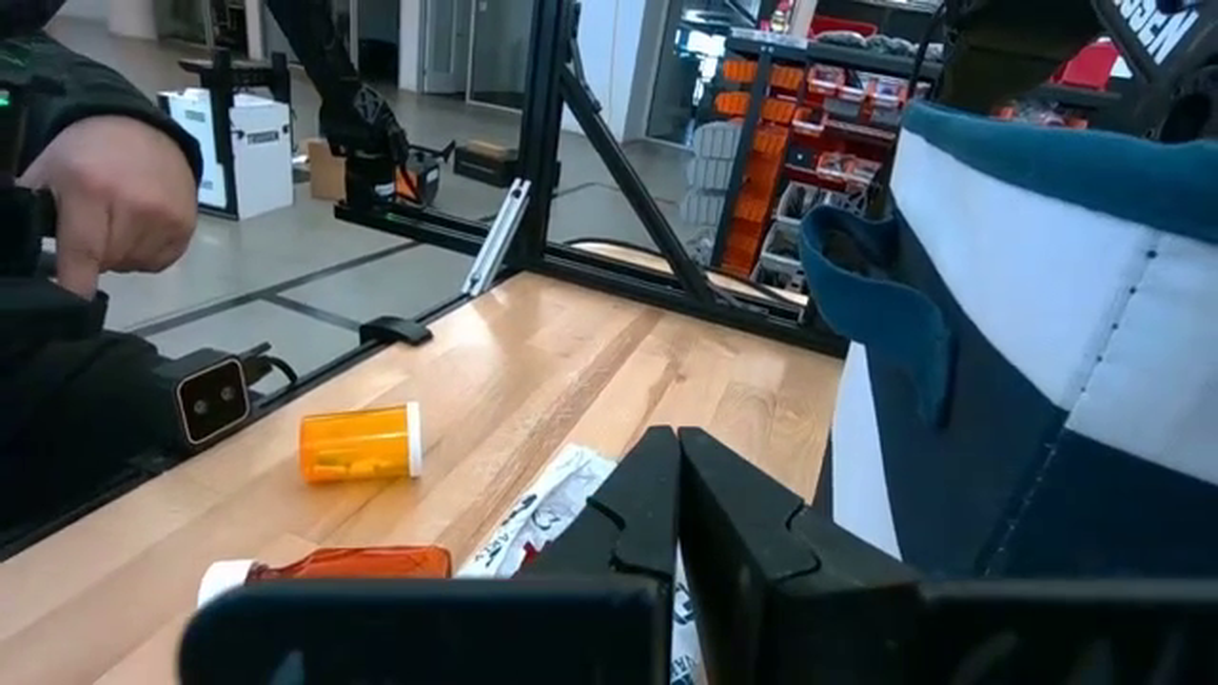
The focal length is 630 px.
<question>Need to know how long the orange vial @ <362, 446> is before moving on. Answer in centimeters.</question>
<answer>6.6</answer>
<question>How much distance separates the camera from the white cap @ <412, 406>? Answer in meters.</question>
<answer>0.380</answer>
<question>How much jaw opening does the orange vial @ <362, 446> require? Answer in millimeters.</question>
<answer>39</answer>
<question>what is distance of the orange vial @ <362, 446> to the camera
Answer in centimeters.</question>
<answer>36.3</answer>
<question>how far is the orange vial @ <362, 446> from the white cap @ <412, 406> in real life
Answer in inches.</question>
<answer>1.4</answer>
